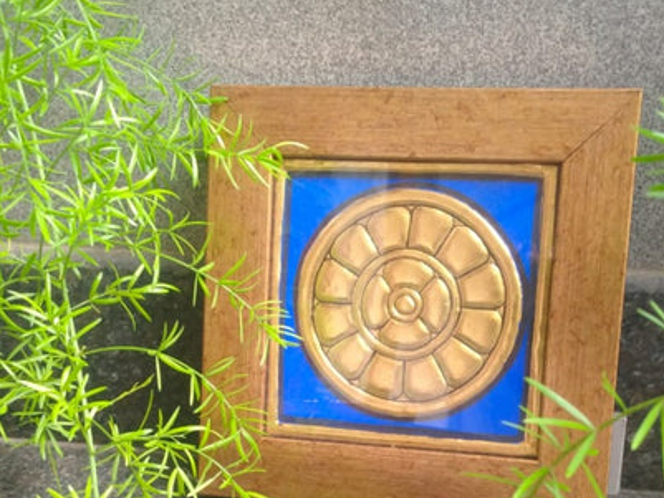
**Question:** the blue glass panel, width
**Answer:** 4.2 inches or so.

**Question:** Across, is the golden circular medallion bigger than 6 inches?
**Answer:** no

**Question:** please estimate depth for the golden circular medallion
**Answer:** Somewhere near 19.2 inches.

**Question:** I want to know how far the framed artwork is from the camera.
**Answer:** That's 19.1 inches.

